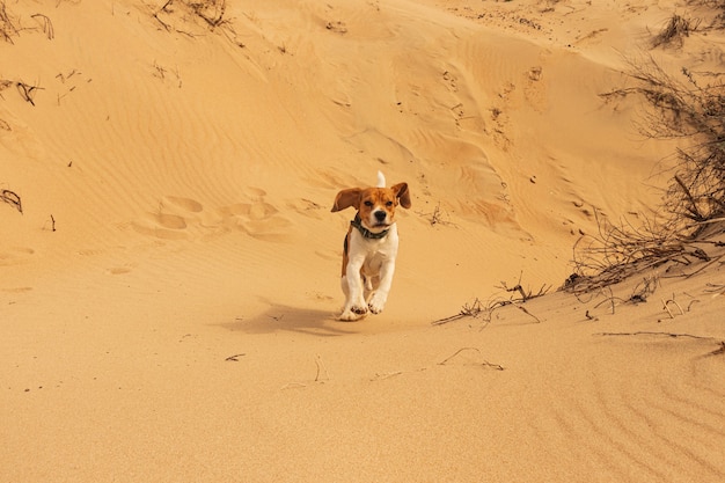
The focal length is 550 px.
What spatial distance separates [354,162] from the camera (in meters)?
11.8

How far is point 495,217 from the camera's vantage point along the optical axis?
11.5m

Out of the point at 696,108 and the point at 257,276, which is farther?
the point at 696,108

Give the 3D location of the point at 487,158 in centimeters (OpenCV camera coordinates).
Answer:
(288, -193, 1279)

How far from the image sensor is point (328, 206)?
9969 mm

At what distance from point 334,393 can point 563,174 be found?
1219 cm

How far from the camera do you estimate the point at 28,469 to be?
192cm

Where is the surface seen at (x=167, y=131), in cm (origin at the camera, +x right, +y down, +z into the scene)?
(-366, -206, 1038)

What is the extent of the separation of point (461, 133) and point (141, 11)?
7.89 m

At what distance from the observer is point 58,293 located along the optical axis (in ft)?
18.7

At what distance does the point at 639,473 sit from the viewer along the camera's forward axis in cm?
154

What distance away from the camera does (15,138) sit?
28.5ft

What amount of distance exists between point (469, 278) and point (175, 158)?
5.62 metres

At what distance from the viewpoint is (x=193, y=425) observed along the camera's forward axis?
7.25 feet

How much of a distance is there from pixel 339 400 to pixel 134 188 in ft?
25.3

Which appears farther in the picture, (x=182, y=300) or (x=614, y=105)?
(x=614, y=105)

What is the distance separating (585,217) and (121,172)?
944cm

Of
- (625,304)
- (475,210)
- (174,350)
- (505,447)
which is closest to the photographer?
(505,447)

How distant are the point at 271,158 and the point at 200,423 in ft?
30.1

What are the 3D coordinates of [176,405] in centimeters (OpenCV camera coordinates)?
(-83, 73, 247)

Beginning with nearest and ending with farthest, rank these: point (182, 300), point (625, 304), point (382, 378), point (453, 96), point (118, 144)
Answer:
1. point (382, 378)
2. point (625, 304)
3. point (182, 300)
4. point (118, 144)
5. point (453, 96)

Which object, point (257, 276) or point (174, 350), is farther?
point (257, 276)

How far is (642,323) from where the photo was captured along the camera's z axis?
260 centimetres
